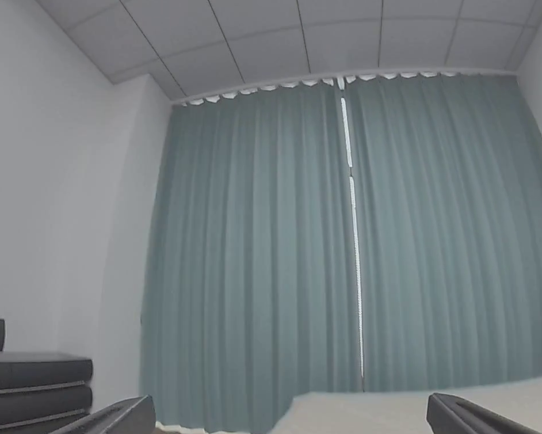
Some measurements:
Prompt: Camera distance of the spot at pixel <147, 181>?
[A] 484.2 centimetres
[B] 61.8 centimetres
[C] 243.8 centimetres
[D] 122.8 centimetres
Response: C

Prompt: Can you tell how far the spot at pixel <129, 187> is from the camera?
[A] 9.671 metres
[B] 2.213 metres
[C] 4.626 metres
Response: B

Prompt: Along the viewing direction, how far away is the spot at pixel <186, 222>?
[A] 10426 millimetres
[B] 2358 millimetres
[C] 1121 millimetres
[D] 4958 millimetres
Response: B

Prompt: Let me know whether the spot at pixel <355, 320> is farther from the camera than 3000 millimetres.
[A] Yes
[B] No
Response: B

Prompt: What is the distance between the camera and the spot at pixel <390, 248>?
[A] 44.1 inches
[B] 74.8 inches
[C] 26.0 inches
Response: B

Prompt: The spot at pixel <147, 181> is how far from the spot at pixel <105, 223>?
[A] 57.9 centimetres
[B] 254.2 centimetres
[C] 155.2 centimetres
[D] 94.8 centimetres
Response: A

